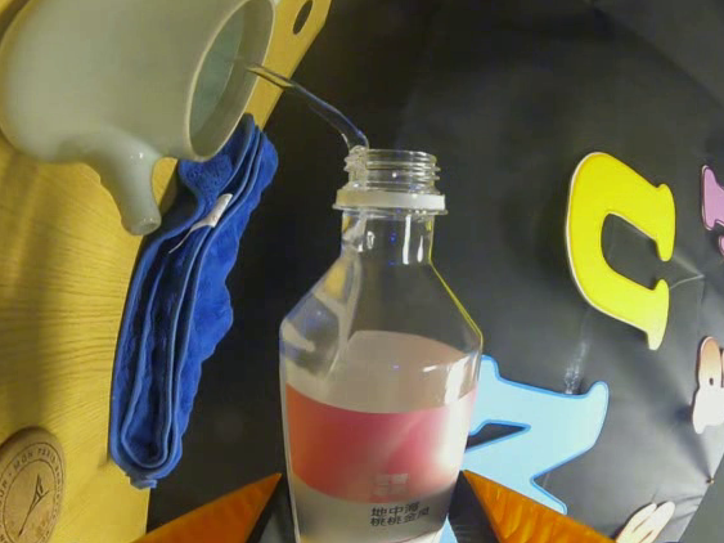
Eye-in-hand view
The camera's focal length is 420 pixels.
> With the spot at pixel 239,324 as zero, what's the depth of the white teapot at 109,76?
-423 millimetres.
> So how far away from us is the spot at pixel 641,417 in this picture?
Roughly 647 millimetres.
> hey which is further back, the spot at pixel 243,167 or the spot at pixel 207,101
The spot at pixel 243,167 is the more distant one.
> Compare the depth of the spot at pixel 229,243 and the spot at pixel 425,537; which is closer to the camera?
The spot at pixel 425,537 sits closer.
